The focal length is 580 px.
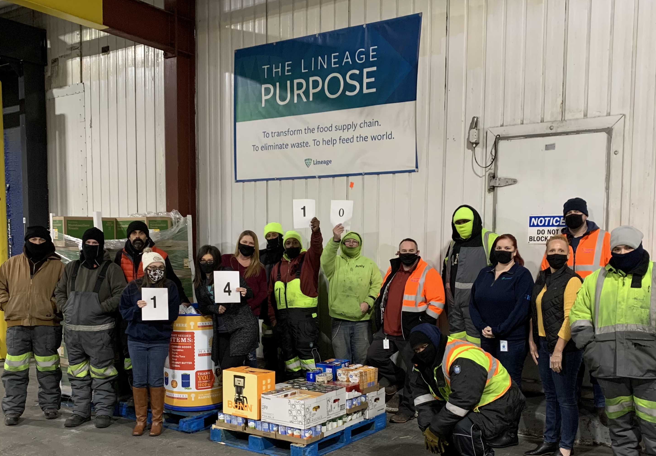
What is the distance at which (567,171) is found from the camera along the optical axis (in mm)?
5795

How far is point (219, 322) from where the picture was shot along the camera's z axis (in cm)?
566

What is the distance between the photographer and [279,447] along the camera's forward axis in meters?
5.21

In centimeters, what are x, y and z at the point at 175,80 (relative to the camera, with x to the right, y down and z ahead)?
(-222, -213, 851)

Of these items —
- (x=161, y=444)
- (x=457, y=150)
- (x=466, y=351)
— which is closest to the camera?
(x=466, y=351)

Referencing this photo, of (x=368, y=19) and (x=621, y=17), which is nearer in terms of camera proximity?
(x=621, y=17)

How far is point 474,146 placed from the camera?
6.37 m

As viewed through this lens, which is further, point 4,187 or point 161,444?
point 4,187

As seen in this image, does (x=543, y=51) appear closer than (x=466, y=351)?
No

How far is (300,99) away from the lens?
302 inches

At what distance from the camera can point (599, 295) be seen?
4.23 meters

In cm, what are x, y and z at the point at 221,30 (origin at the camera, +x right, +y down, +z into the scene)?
(-155, -287, 852)

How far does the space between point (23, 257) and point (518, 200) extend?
515 centimetres

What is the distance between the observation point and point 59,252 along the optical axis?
6600 mm

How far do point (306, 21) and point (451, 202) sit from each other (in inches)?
123

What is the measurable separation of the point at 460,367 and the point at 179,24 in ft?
22.2

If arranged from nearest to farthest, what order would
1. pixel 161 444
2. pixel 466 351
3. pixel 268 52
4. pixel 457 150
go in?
1. pixel 466 351
2. pixel 161 444
3. pixel 457 150
4. pixel 268 52

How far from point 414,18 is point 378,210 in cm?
227

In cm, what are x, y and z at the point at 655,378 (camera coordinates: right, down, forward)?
(228, 105, 403)

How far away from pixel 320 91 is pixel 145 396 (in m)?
4.21

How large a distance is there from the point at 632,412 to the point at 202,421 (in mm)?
3727

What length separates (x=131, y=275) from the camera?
6.15 meters

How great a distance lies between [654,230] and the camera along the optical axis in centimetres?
541
